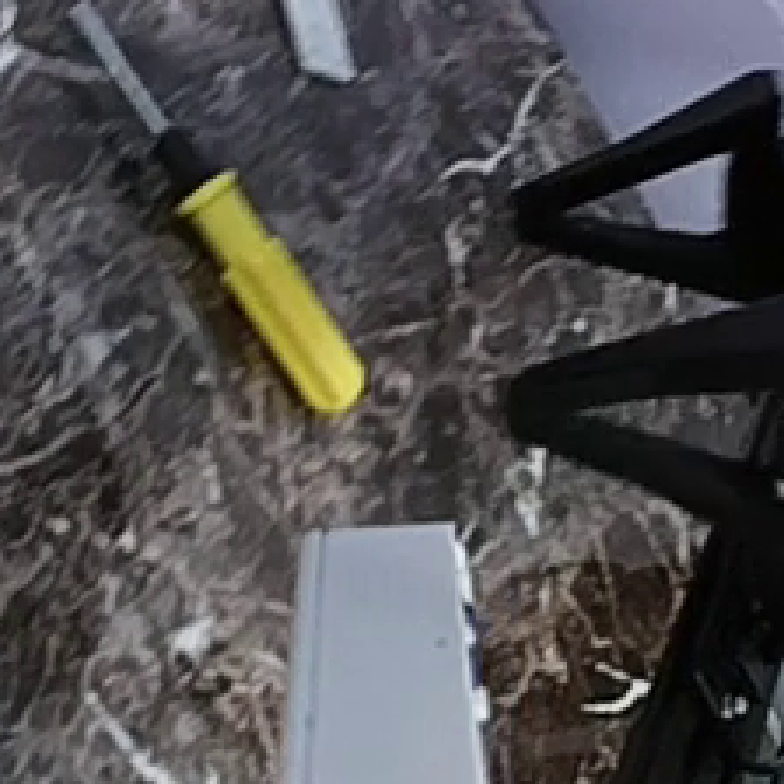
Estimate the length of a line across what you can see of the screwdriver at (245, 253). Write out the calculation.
True size ≈ 14.8 cm
Edges: (76, 4), (348, 403)
Size in pixels = √((348 − 76)² + (403 − 4)²) = 483 px
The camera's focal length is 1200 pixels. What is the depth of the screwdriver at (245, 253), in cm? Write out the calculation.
Distance from the camera = focal length × true size / size in pixels = 1200 × 14.8 / 483 = 36.8 cm
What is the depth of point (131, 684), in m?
0.29
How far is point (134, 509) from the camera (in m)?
0.31
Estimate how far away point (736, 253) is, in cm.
31.3
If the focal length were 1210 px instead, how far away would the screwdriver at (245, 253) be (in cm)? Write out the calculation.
Distance from the camera = focal length × true size / size in pixels = 1210 × 14.8 / 483 = 37.1 cm
